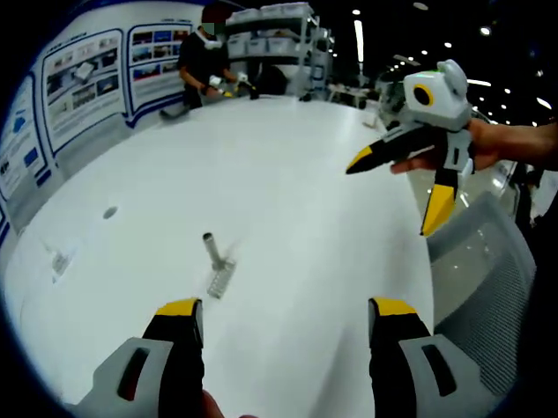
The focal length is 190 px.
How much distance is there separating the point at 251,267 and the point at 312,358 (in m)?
0.130

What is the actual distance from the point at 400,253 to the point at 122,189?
591mm

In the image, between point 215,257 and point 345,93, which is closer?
point 215,257

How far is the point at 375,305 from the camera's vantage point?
0.087 meters

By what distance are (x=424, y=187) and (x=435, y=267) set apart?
2429mm

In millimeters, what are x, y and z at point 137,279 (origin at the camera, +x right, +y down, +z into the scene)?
(-192, 93, 186)

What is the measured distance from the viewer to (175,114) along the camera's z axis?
28.75 inches

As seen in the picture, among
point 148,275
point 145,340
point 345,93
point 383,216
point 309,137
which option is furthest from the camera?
point 345,93

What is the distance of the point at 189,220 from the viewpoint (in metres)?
0.275

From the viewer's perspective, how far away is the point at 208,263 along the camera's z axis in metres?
0.221

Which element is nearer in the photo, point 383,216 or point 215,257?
point 215,257

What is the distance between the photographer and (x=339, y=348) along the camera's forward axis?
0.145 meters

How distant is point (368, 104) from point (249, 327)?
1015 millimetres

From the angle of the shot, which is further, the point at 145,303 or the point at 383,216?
the point at 383,216

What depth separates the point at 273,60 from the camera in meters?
1.953

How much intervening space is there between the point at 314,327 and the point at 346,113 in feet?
3.903

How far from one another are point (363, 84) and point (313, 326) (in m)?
6.610

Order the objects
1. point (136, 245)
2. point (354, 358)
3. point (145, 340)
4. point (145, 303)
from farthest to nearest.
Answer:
point (136, 245) → point (145, 303) → point (354, 358) → point (145, 340)

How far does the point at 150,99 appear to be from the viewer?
148.0 cm

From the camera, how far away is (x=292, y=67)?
2.605m

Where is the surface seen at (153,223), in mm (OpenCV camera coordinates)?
(-212, 22, 265)

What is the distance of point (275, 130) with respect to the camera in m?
0.618

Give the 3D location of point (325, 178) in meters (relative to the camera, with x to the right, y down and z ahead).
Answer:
(0.099, -0.066, 0.388)
